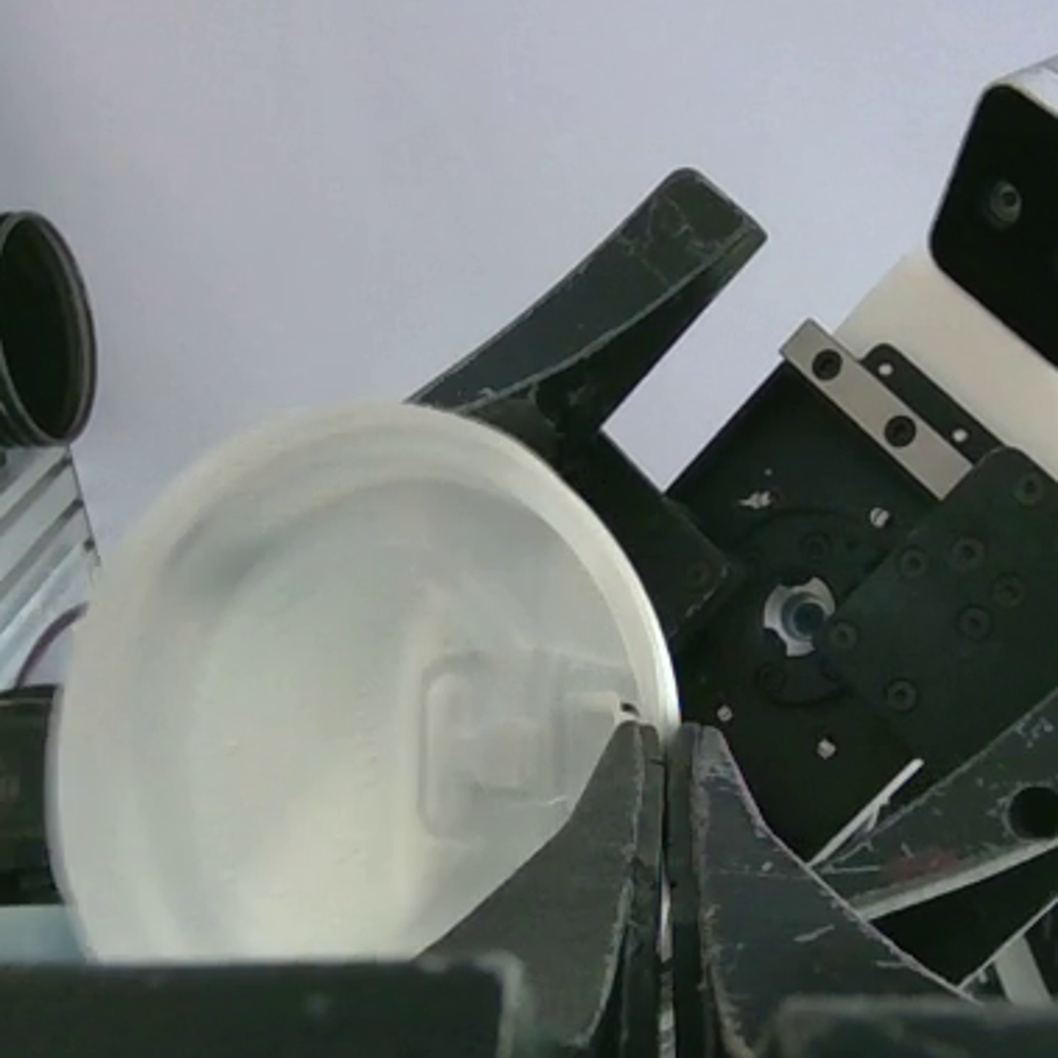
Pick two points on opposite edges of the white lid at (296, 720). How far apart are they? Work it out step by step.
Real size ≈ 8.4 cm
Edge pixels: (76, 918), (560, 483)
Apparent size = √((560 − 76)² + (918 − 483)²) = 651 px
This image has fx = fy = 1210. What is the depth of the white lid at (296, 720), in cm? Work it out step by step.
Distance from the camera = focal length × real size ÷ apparent size = 1210 × 8.4 ÷ 651 = 15.6 cm
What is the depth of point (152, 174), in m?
0.699
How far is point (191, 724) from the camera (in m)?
0.168
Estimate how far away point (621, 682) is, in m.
0.156
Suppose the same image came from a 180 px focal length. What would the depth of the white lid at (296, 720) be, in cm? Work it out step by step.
Distance from the camera = focal length × real size ÷ apparent size = 180 × 8.4 ÷ 651 = 2.3 cm
